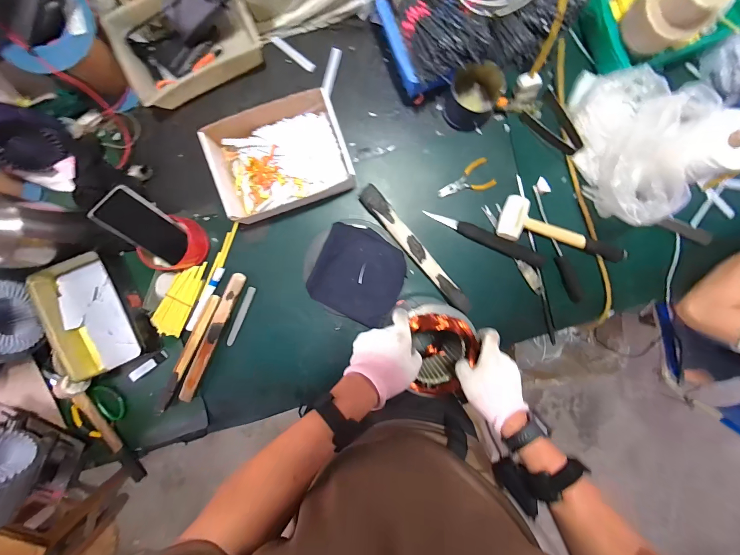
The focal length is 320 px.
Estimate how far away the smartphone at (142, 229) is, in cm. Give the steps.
Edge pixels: (98, 201), (184, 254)
Actual size parallel to the image plane: about 18.2 cm
Size in the image = sqrt((184 - 98)^2 + (254 - 201)^2) = 101 px
Depth = focal length * actual size / size in the image = 320 * 18.2 / 101 = 57.7 cm
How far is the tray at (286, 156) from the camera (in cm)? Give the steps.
Edge pixels: (212, 179), (342, 133)
Actual size parallel to the image plane: about 26.4 cm
Size in the image = sqrt((342 - 212)^2 + (179 - 133)^2) = 138 px
Depth = focal length * actual size / size in the image = 320 * 26.4 / 138 = 61.2 cm
